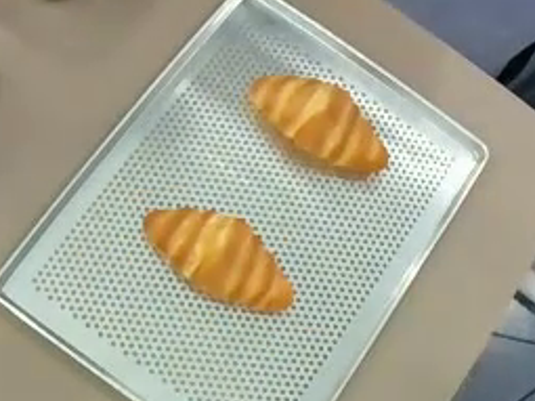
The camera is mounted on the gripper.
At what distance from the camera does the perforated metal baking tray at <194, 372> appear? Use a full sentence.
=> Measured from the camera, the perforated metal baking tray at <194, 372> is 665 millimeters away.
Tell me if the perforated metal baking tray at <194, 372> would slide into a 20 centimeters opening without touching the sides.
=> Nope
